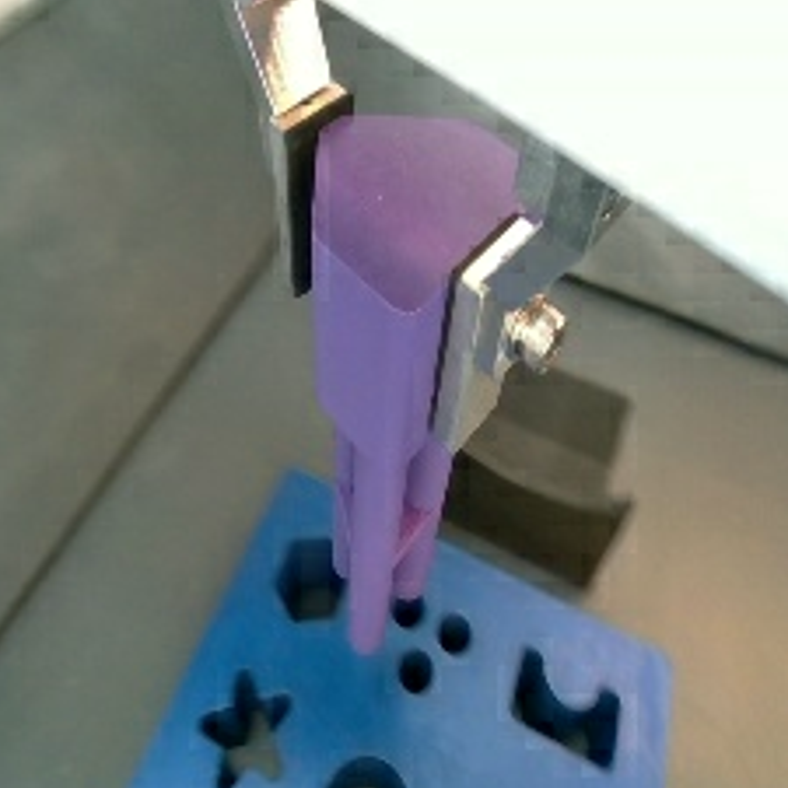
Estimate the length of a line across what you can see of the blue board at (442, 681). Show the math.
True size: about 24.3 cm
Edge pixels: (187, 681), (667, 681)
Apparent size = 667 - 187 = 480 px
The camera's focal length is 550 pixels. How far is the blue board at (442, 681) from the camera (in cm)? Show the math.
Depth = focal length * true size / apparent size = 550 * 24.3 / 480 = 27.8 cm
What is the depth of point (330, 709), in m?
0.271
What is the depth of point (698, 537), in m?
0.369
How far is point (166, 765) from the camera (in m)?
0.260
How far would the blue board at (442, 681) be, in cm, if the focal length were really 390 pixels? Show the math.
Depth = focal length * true size / apparent size = 390 * 24.3 / 480 = 19.7 cm
